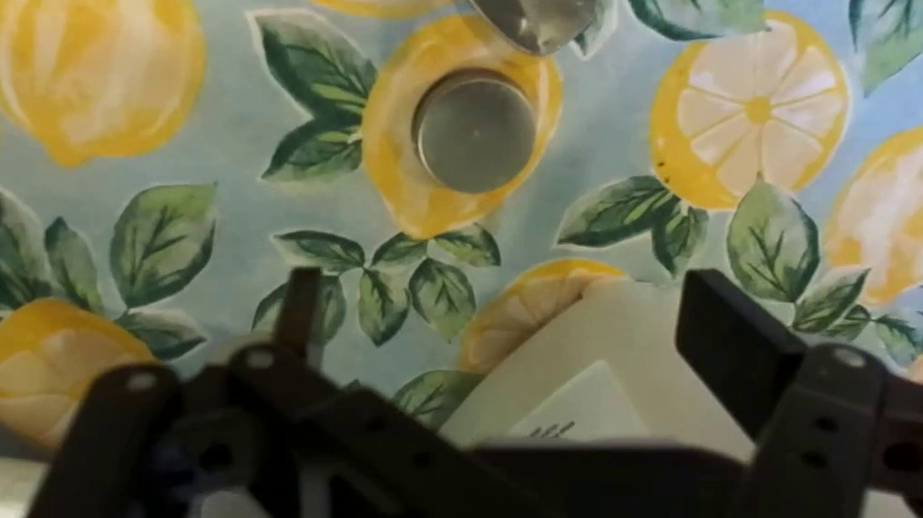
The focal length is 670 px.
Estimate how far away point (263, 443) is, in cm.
11.4
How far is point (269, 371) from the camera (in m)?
0.111
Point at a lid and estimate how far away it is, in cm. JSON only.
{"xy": [477, 132], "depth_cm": 23.0}
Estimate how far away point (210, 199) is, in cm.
24.0
